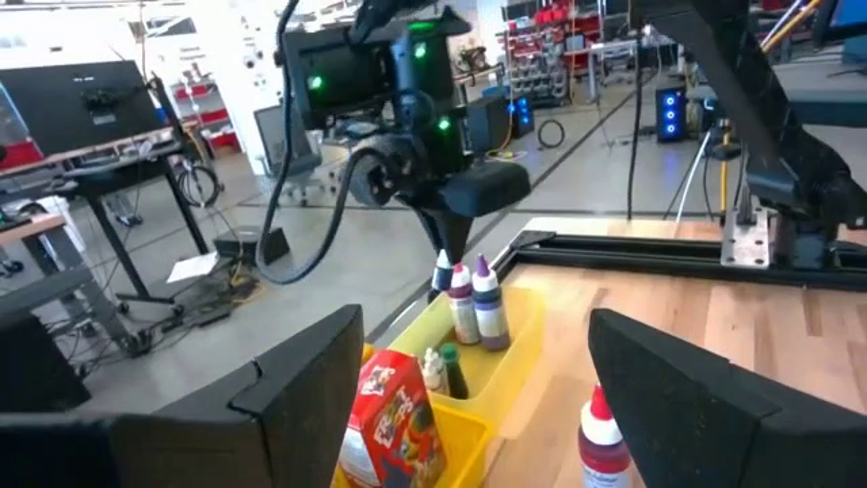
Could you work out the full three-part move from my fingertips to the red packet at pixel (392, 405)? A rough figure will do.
Left: 0.04 meters, down: 0.16 meters, forward: 0.16 meters
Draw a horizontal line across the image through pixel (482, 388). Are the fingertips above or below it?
Above
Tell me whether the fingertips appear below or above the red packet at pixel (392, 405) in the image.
Above
